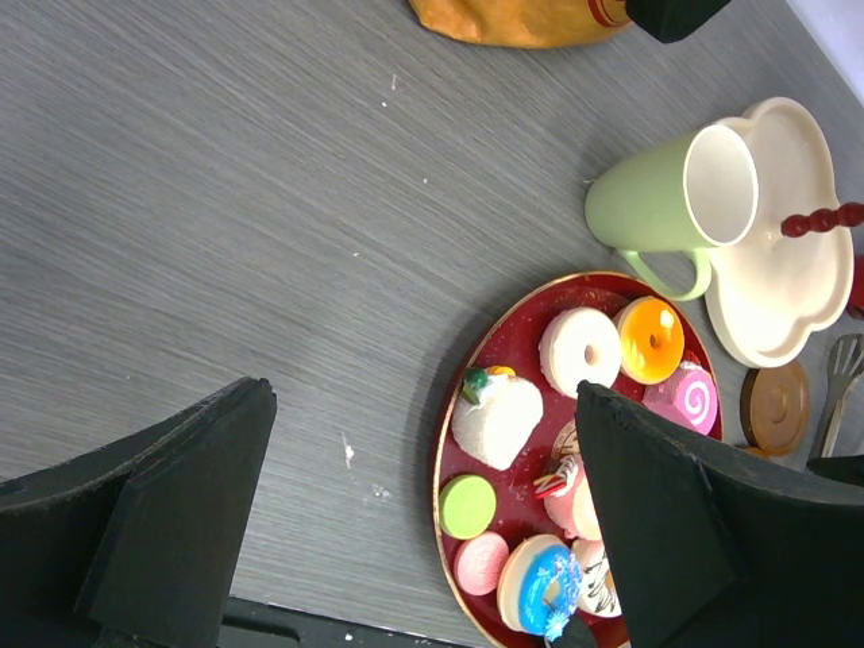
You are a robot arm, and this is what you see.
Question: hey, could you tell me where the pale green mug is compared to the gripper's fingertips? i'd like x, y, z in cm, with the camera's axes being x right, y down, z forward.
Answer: (16.5, -10.3, 18.9)

